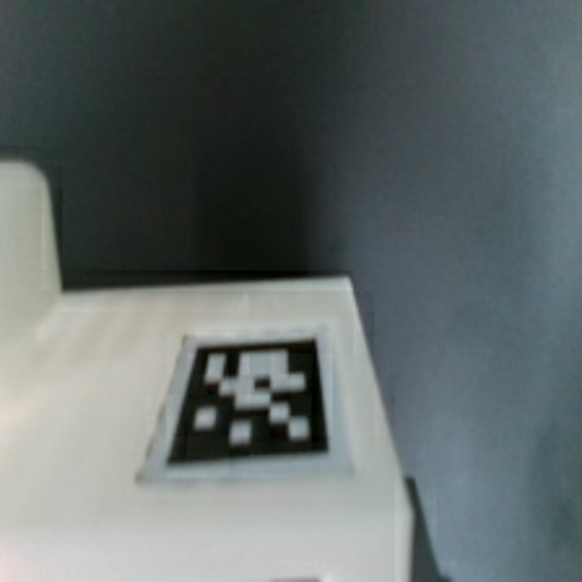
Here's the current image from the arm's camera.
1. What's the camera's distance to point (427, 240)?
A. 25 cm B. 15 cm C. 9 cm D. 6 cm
C
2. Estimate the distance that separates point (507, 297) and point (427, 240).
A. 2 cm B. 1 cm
A
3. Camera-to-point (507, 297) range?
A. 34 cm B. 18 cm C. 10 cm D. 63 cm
C
